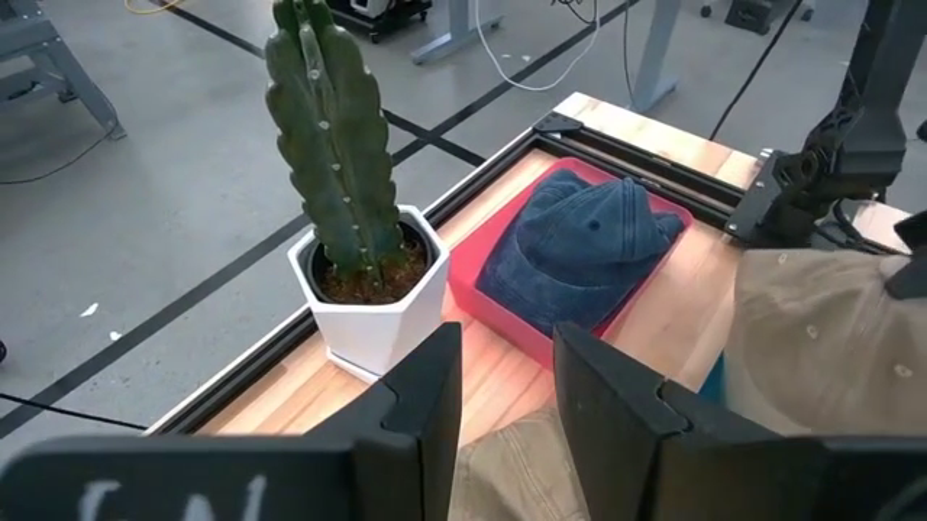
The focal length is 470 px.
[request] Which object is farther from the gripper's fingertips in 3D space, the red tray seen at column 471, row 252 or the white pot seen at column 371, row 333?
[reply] The red tray
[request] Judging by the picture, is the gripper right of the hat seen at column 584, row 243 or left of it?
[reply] Left
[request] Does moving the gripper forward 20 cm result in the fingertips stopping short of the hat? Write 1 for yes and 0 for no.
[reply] 1
